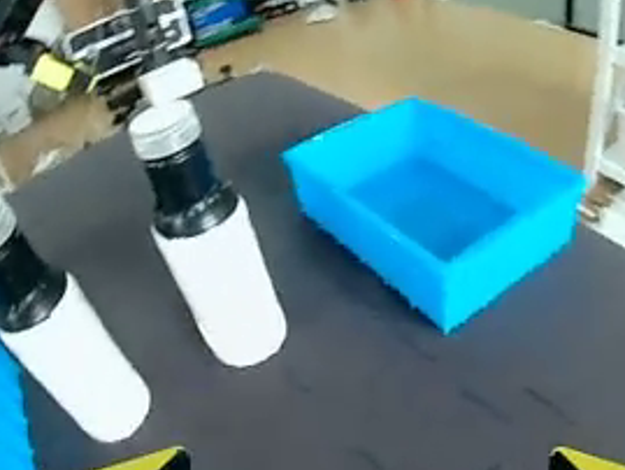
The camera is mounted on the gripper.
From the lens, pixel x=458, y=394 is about 31.7cm away.
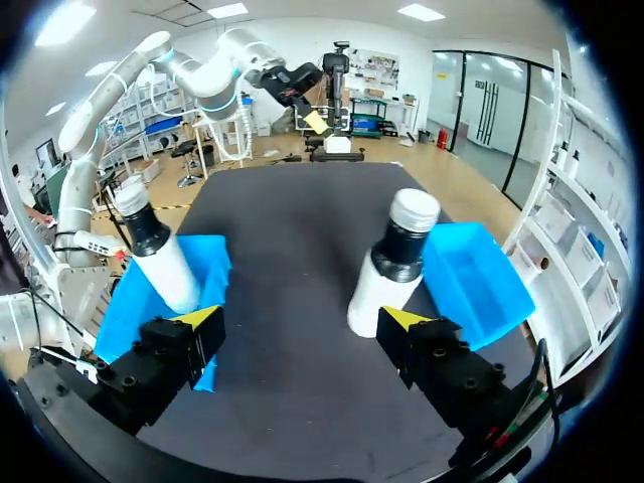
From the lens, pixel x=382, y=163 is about 70.6cm away.
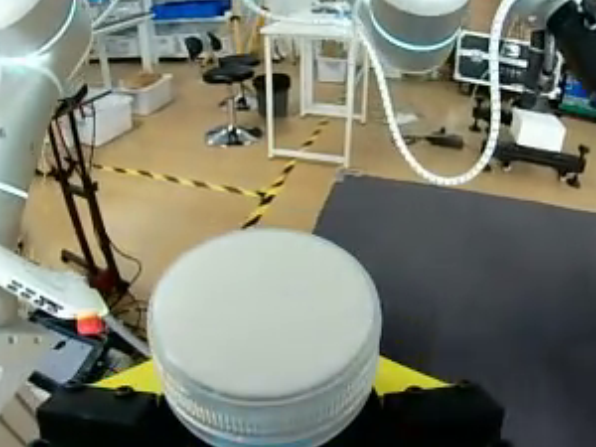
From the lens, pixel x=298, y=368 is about 6.6cm away.
